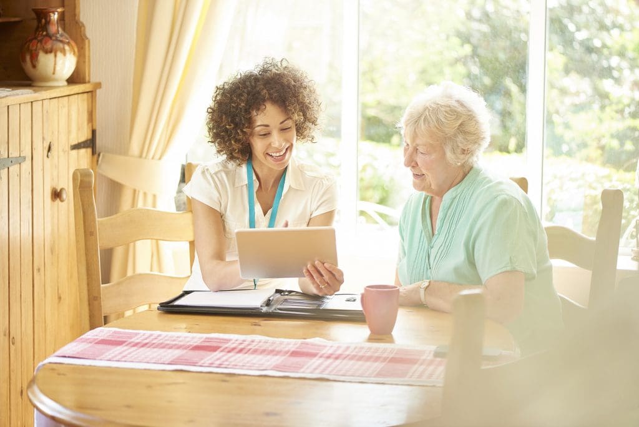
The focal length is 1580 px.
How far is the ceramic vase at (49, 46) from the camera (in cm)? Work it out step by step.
Edges: (49, 7), (49, 86)
Physical size ≈ 24.7 cm
Size in pixels = 86 - 7 = 79 px
Depth = focal length · physical size / size in pixels = 1580 · 24.7 / 79 = 494.0 cm
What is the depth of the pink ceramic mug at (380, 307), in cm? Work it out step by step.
Edges: (380, 284), (380, 335)
Physical size ≈ 11.6 cm
Size in pixels = 335 - 284 = 51 px
Depth = focal length · physical size / size in pixels = 1580 · 11.6 / 51 = 359.4 cm
